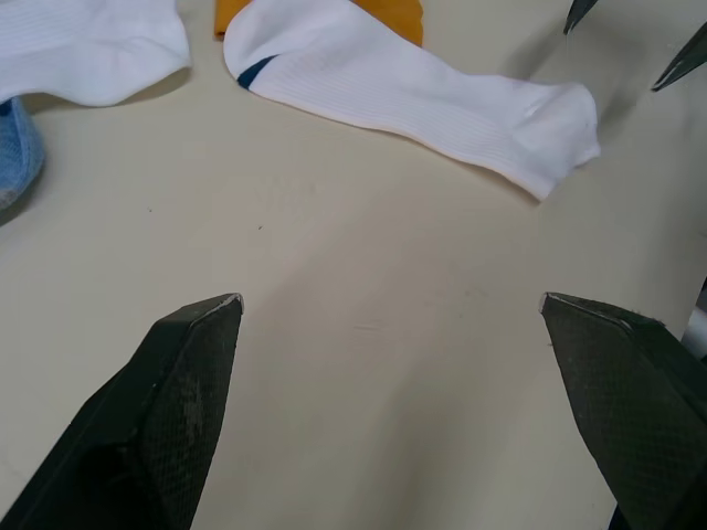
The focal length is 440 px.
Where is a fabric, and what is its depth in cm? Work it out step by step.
Location: (339, 66)
Edges: (232, 21), (596, 155)
Apparent size = sqrt((596 - 232)^2 + (155 - 21)^2) = 388 px
Actual size ≈ 22.3 cm
Depth = focal length * actual size / apparent size = 440 * 22.3 / 388 = 25.3 cm
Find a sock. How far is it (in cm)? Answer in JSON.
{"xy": [401, 16], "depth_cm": 29.3}
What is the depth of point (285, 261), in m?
0.18
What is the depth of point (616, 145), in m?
0.27
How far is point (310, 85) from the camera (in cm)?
24.2
